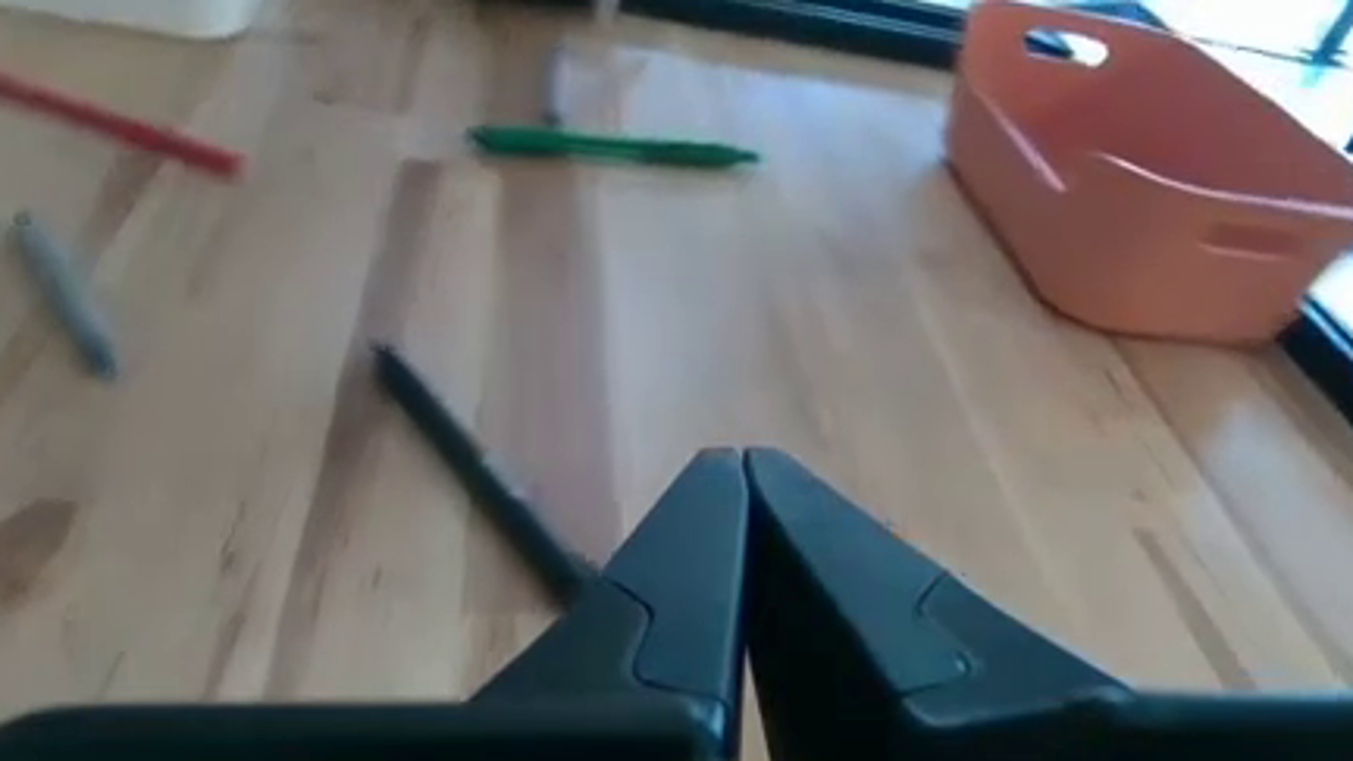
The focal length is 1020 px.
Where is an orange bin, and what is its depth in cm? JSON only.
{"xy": [1169, 201], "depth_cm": 39.3}
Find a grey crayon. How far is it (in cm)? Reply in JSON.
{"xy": [48, 261], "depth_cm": 32.9}
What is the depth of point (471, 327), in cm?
35.5
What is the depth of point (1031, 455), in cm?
36.3
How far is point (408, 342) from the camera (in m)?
0.340
